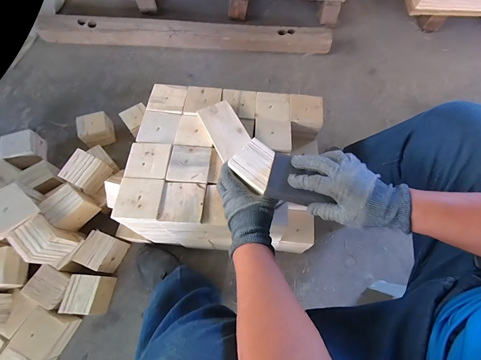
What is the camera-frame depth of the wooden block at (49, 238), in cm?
64.8
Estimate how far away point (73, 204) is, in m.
0.653
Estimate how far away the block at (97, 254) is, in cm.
72.5
